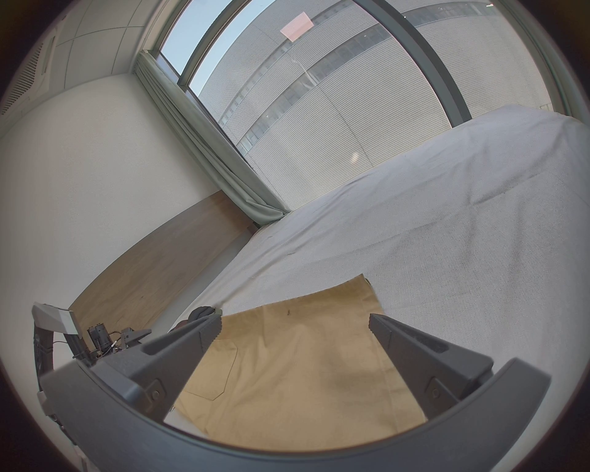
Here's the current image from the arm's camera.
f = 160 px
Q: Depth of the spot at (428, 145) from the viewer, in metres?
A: The depth is 0.513 m.
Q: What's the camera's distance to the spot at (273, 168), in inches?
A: Roughly 43.8 in from the viewpoint.
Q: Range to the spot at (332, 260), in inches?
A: Around 13.2 in.
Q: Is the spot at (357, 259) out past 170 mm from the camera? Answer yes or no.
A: Yes
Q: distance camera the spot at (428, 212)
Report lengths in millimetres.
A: The camera is 245 mm from the spot at (428, 212).
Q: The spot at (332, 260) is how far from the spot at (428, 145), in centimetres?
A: Somewhere around 71.5 cm.
